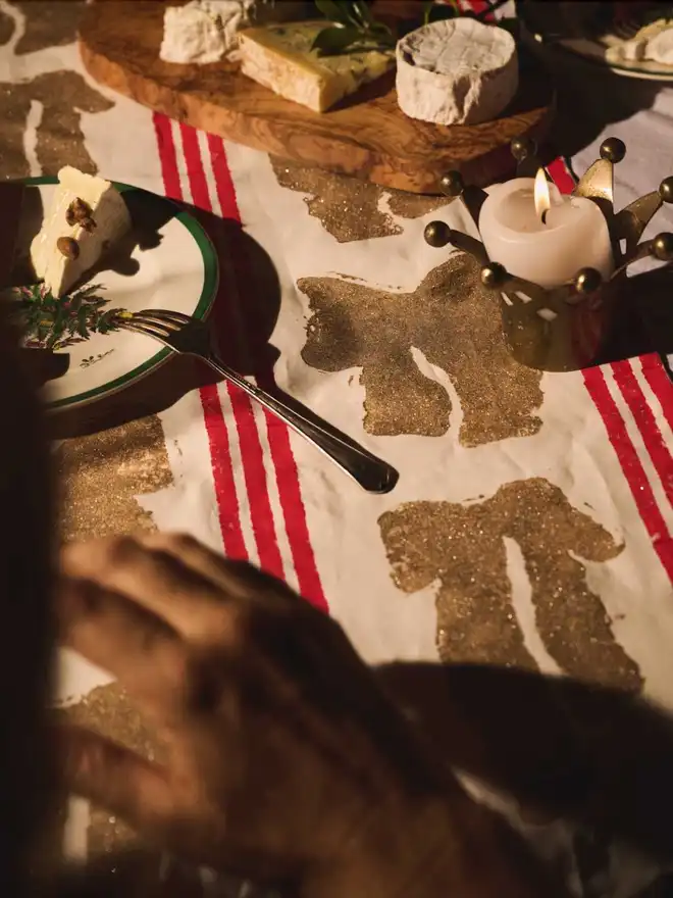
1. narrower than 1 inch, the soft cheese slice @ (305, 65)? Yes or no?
no
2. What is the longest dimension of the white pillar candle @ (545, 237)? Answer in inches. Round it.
Judging from the image, the white pillar candle @ (545, 237) is about 3 inches long.
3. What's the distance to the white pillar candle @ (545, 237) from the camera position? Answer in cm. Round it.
The distance between the lens and the white pillar candle @ (545, 237) is 64 centimeters.
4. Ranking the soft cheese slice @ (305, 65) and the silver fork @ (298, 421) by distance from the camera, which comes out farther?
Between the soft cheese slice @ (305, 65) and the silver fork @ (298, 421), the object deeper in the scene is the soft cheese slice.
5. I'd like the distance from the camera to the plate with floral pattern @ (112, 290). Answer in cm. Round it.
From the viewpoint of this photo, the plate with floral pattern @ (112, 290) is 75 centimeters away.
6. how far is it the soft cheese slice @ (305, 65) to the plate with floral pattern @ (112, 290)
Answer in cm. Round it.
Going straight from the soft cheese slice @ (305, 65) to the plate with floral pattern @ (112, 290) covers 21 centimeters.
